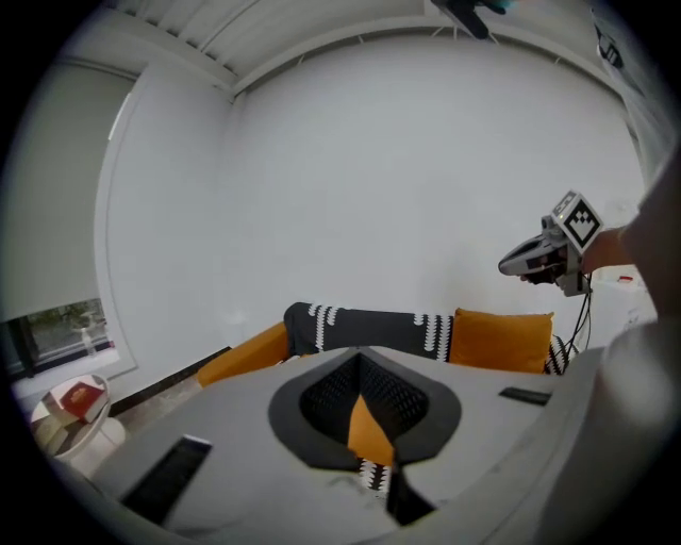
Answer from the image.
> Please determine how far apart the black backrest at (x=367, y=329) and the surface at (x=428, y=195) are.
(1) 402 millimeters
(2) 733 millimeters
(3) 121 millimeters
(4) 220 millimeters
(2) 733 millimeters
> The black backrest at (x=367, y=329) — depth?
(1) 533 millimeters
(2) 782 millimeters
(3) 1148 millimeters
(2) 782 millimeters
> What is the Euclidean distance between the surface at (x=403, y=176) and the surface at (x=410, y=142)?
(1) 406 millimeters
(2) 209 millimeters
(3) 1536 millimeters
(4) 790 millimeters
(2) 209 millimeters
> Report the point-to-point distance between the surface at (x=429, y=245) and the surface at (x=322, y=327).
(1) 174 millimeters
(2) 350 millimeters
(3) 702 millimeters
(3) 702 millimeters
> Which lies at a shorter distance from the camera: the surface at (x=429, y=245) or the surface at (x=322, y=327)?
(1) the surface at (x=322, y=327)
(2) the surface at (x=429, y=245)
(2) the surface at (x=429, y=245)
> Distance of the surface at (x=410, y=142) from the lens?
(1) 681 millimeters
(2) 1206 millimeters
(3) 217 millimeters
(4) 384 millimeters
(1) 681 millimeters
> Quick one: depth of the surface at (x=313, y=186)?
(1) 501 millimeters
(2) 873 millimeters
(2) 873 millimeters
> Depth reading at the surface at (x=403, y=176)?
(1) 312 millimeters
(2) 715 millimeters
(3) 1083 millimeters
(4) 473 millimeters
(2) 715 millimeters
